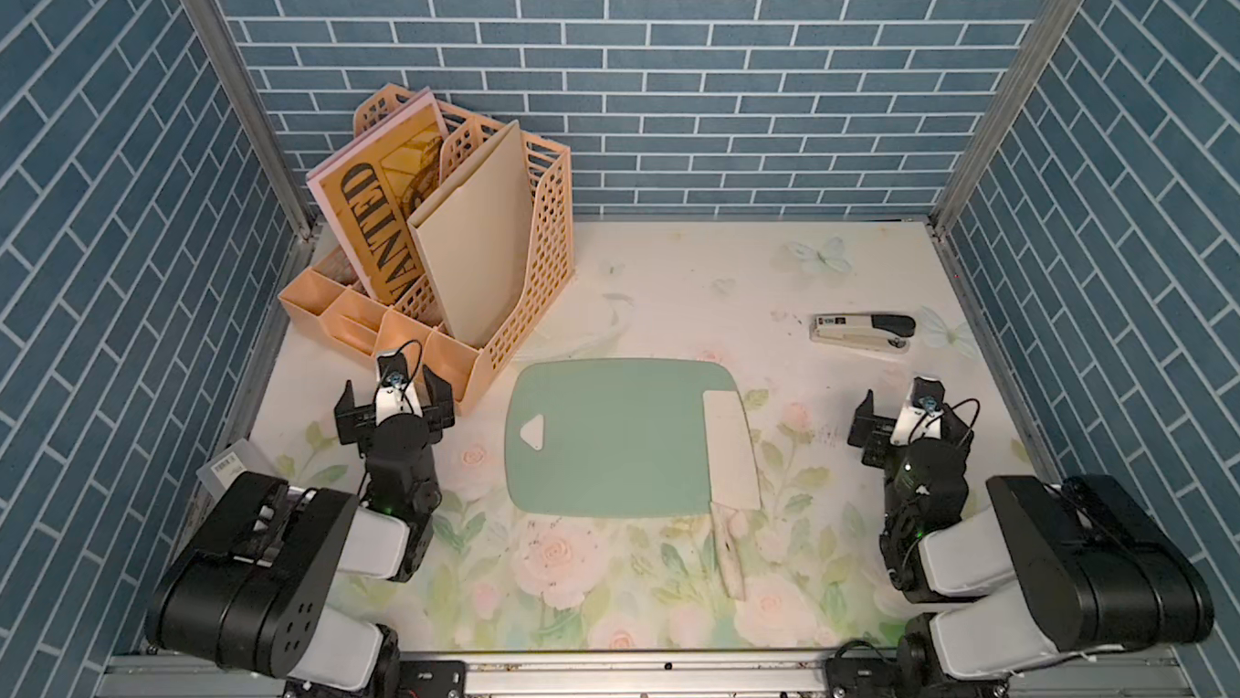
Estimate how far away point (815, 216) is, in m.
1.266
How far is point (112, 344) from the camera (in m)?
0.773
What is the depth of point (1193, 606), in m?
0.447
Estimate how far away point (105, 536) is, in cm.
76.9
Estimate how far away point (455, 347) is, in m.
0.949
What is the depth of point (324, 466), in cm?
92.6
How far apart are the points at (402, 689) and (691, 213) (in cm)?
87.2
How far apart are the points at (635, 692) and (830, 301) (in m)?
0.661
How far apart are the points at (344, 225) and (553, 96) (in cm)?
38.2
